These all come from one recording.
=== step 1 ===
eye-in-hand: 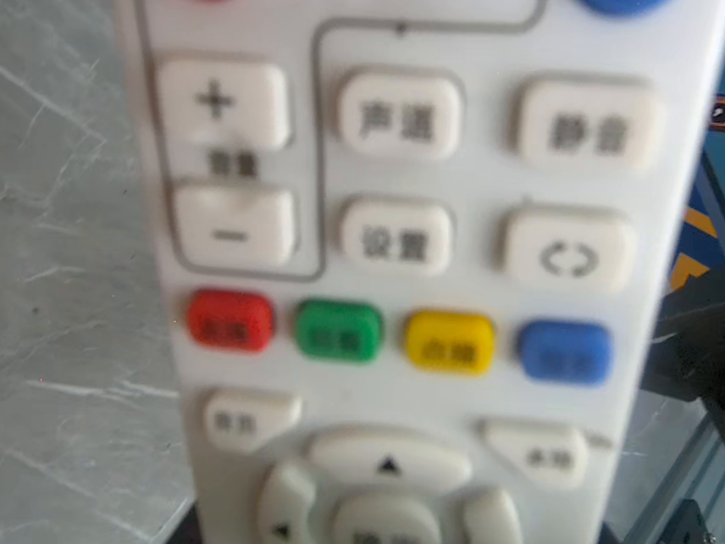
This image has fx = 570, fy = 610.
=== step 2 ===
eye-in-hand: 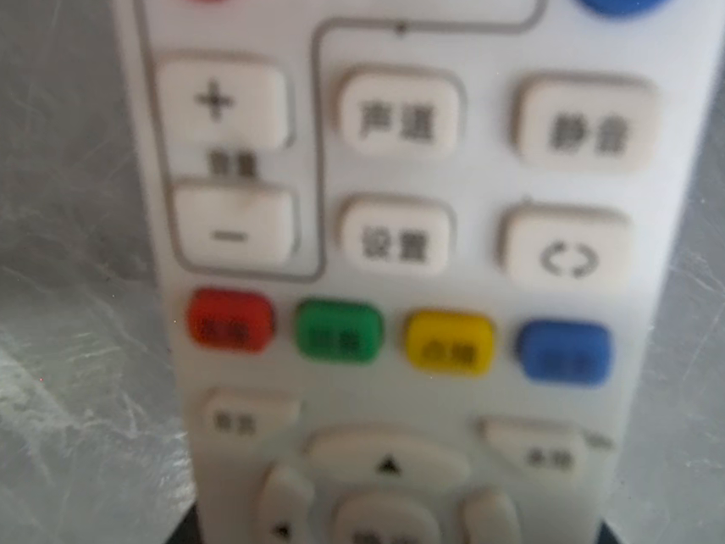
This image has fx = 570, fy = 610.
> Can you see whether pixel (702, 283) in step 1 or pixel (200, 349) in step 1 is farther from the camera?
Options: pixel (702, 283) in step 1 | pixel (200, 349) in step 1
pixel (702, 283) in step 1
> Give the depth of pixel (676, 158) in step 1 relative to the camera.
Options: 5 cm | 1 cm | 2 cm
5 cm
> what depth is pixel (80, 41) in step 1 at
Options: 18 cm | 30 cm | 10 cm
30 cm
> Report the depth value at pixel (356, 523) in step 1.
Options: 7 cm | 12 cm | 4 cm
7 cm
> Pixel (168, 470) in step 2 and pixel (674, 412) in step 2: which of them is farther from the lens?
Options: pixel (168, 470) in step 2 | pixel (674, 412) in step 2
pixel (674, 412) in step 2
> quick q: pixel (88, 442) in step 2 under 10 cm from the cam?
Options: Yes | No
No
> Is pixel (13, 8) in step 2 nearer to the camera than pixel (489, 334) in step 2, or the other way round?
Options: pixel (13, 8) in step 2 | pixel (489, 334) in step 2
pixel (489, 334) in step 2
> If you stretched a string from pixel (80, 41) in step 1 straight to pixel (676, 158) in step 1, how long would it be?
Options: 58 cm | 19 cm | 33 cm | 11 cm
33 cm
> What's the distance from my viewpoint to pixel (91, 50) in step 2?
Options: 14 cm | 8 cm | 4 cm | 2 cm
14 cm
